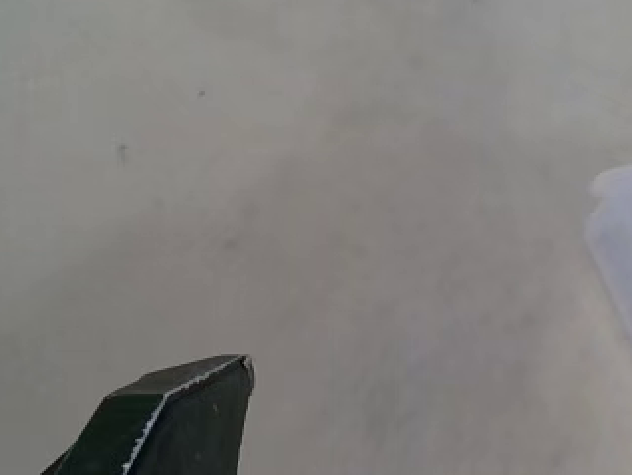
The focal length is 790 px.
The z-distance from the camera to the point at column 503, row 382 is 0.194 m.
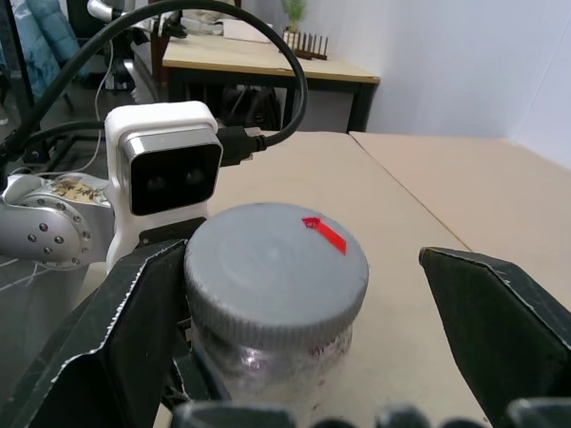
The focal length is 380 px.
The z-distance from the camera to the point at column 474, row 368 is 0.079 m.
